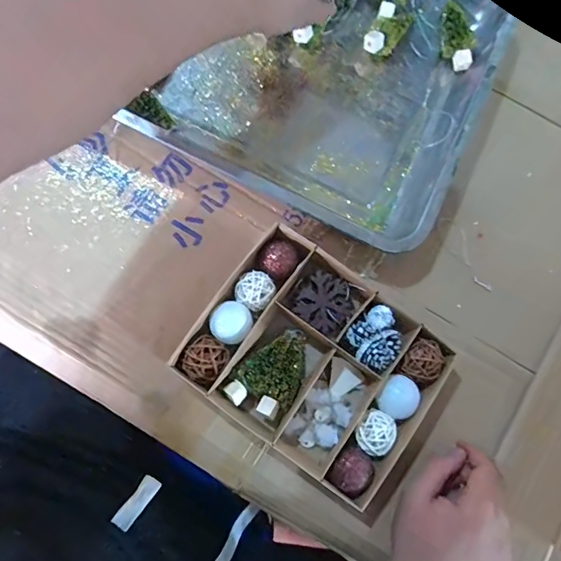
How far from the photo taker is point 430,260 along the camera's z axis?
455 mm

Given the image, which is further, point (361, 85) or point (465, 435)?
point (361, 85)

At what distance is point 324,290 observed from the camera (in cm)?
42.3

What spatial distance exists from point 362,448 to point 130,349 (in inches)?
9.16

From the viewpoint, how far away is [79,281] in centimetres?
43.3

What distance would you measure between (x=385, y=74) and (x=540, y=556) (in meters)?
0.494

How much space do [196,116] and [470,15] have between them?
0.325m

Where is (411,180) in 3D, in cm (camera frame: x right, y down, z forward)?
(13.6, -10.4, 45.6)

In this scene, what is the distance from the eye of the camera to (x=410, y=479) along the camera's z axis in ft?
1.346

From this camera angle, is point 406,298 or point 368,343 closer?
point 368,343

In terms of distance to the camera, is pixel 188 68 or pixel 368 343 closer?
pixel 368 343

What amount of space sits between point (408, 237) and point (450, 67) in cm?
22.6

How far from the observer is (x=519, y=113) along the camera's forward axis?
0.487 m

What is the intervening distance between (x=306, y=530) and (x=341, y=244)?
0.917 ft

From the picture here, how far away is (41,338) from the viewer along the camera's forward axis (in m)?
0.419

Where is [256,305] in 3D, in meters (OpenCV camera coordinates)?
(-0.022, 0.023, 0.403)

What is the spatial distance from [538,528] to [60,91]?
1.662 ft

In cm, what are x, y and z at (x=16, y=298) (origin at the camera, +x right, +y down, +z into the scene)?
(-25.4, 1.8, 42.9)

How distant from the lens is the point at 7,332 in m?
0.420

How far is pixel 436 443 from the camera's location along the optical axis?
418 mm

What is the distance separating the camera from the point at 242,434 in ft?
1.344
